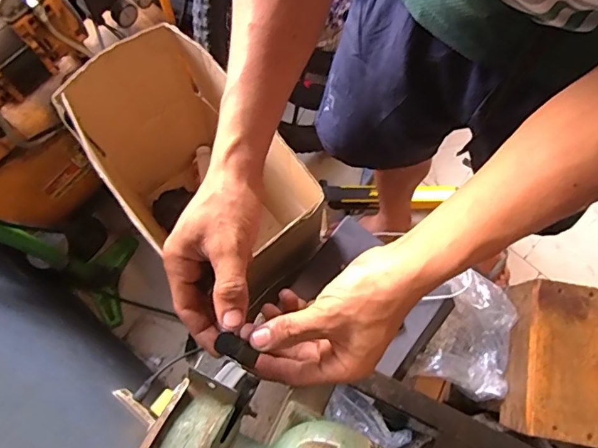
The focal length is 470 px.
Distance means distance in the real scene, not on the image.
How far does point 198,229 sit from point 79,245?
0.978 metres

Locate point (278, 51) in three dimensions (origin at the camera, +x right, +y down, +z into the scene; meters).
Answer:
(-0.017, -0.143, 0.385)

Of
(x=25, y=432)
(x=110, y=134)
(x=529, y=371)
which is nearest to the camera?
(x=25, y=432)

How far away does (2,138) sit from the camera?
0.918 metres

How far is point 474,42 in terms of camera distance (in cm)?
48.9

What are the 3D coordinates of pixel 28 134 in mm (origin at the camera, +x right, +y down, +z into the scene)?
(-564, -187, 949)

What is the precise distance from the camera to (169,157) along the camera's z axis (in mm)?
1211

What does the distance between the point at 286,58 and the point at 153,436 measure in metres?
0.299

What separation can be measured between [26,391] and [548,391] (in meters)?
0.756

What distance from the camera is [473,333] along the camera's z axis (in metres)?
0.909

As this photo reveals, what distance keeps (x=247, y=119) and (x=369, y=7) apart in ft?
1.001

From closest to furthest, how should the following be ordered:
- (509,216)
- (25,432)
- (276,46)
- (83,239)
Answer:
(509,216), (276,46), (25,432), (83,239)

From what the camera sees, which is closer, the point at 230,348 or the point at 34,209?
the point at 230,348

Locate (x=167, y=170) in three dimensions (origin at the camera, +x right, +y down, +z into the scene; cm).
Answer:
(-35.6, -14.4, 124.4)

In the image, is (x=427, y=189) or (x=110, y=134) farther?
(x=427, y=189)

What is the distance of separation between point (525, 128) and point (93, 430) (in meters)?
0.624

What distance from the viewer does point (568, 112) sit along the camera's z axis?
0.342 metres

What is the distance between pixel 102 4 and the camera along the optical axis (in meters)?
0.942

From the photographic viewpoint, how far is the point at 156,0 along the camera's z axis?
992 mm

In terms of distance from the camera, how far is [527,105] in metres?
0.529

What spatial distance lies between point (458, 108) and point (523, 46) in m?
0.173

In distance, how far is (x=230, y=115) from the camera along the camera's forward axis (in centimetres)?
37.8

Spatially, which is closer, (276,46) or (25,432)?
(276,46)
